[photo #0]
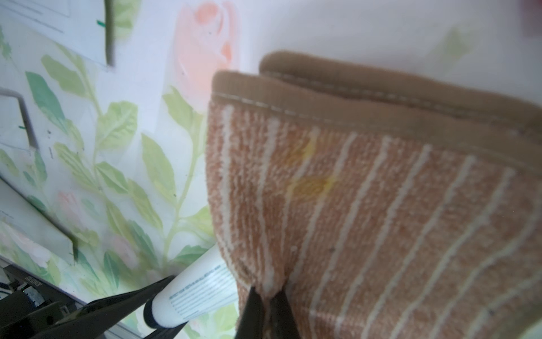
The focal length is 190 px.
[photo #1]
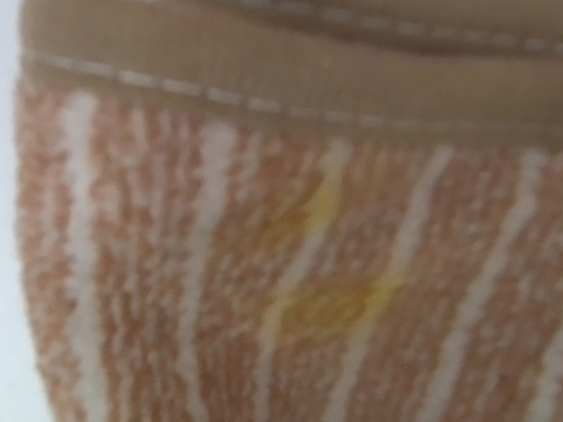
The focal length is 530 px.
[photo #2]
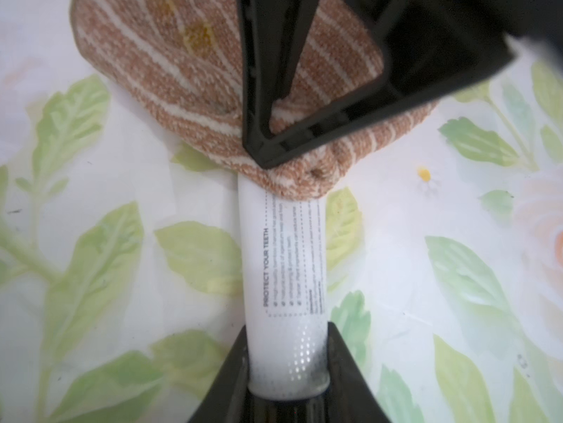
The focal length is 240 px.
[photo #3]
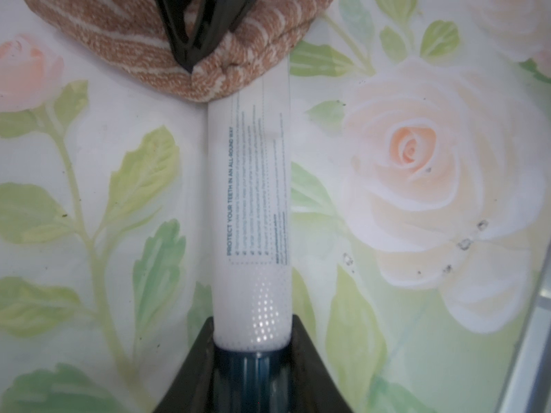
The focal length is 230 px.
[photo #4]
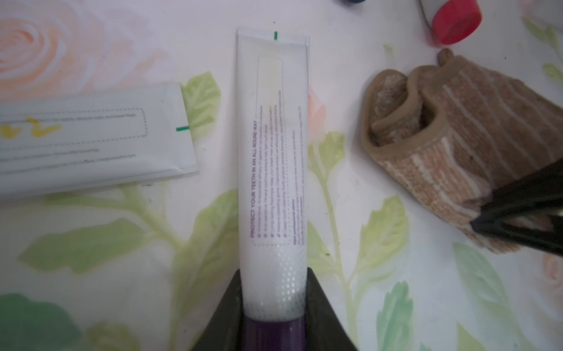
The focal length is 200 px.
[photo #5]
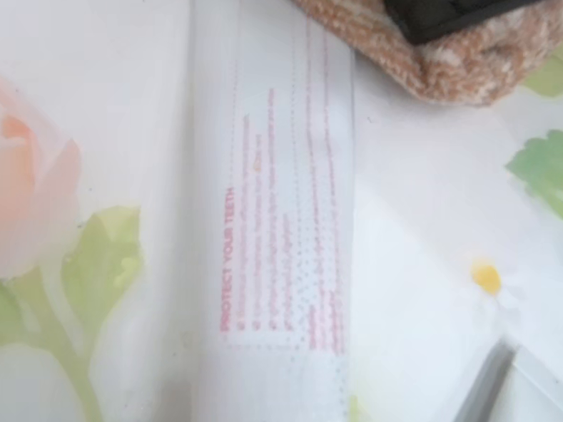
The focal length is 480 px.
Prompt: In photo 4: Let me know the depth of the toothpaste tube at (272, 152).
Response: 10.0cm from the camera.

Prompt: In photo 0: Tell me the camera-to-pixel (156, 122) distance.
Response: I'd say 12.8cm.

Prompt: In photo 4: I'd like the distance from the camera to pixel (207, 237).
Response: 9.6cm or so.

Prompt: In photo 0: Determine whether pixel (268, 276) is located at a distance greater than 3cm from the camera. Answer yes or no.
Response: Yes.

